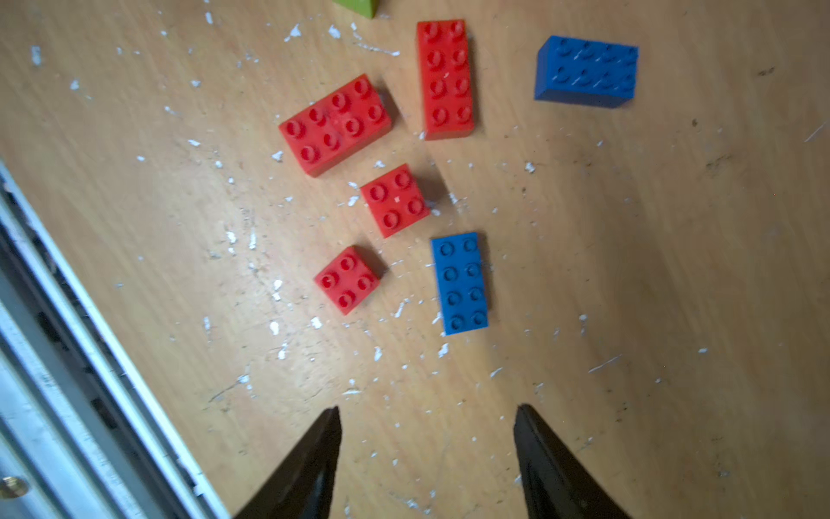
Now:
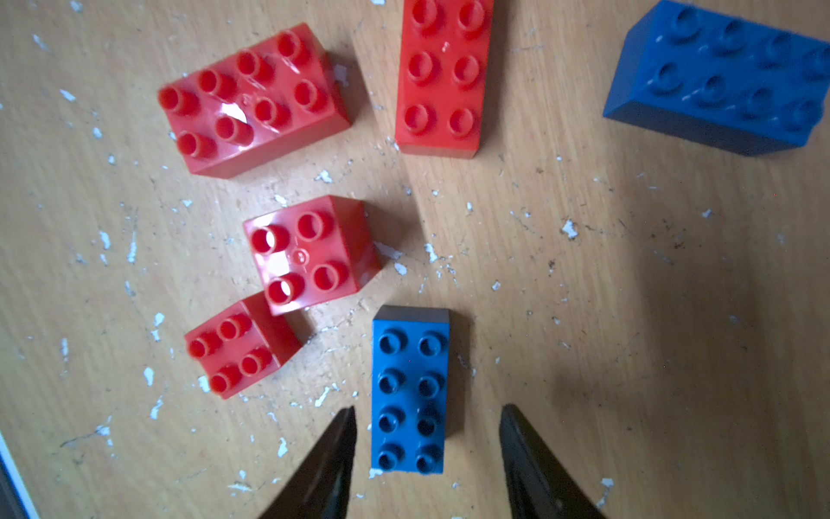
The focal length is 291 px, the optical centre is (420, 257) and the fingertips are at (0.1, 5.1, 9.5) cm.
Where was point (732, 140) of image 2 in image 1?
[602, 101]
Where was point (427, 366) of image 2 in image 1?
[469, 259]
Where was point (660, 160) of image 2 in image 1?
[569, 118]
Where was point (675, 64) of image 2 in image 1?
[563, 66]
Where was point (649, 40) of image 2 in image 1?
[549, 56]
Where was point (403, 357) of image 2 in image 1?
[454, 258]
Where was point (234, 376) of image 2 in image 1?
[352, 295]
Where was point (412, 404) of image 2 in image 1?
[464, 285]
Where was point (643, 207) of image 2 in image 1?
[566, 146]
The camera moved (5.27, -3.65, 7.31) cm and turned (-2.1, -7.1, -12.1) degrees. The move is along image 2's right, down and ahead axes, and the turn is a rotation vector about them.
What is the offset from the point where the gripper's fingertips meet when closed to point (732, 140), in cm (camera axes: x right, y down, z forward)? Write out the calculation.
Match in image 1: (602, 101)
Lens distortion: small, but non-square pixels can throw off triangulation
Depth by eye: about 10.7 cm
Right of the camera: about 11.5 cm
Down from the camera: about -4.0 cm
Offset = (right, down, depth) - fingertips = (11.5, -4.0, 10.7) - (0.1, 5.1, 9.5) = (11.4, -9.1, 1.2) cm
Is that point where the fingertips would close? no
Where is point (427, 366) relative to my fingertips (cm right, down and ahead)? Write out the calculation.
Match in image 1: (469, 259)
Lens distortion: small, but non-square pixels can throw off triangulation
Depth by eye: about 11.7 cm
Right of the camera: about 0.3 cm
Down from the camera: about 4.1 cm
Offset = (right, down, depth) - fingertips = (0.3, 4.1, 11.7) - (0.1, 5.1, 9.5) = (0.2, -1.0, 2.2) cm
Is that point where the fingertips would close? no
